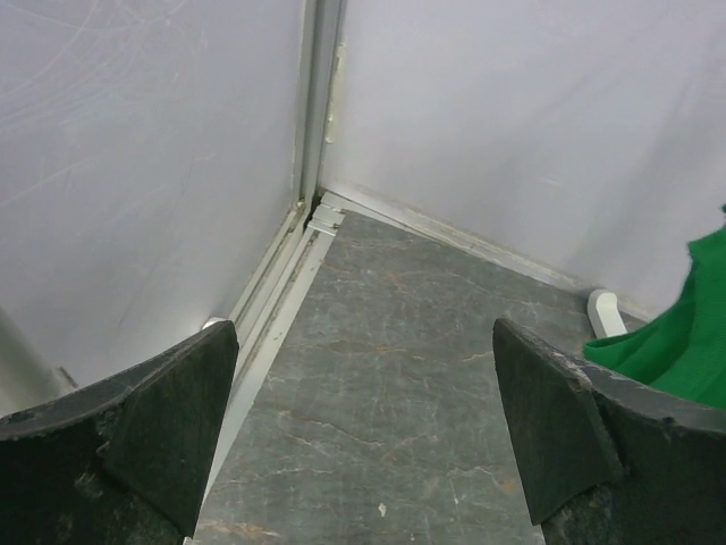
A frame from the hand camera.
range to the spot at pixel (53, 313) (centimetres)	24
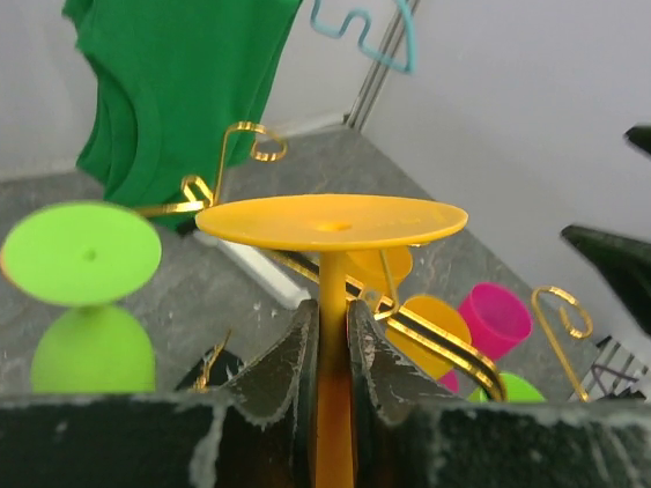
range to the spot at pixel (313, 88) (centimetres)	94
